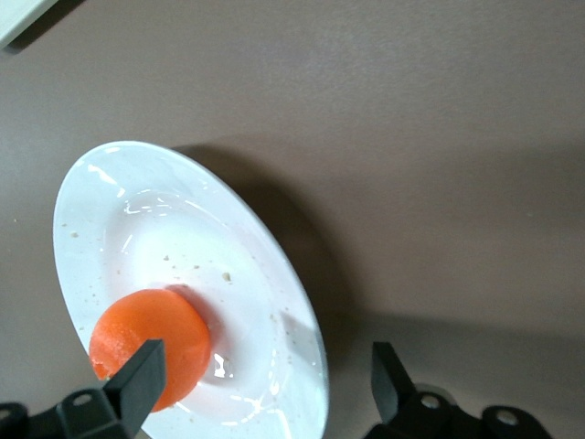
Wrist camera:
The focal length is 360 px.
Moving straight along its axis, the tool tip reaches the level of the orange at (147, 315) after 2 inches.
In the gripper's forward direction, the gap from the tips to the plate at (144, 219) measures 3 inches.
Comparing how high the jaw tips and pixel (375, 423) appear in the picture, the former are higher.
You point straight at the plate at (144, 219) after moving 4 inches left and 2 inches up.
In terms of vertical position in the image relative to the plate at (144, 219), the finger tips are further down.
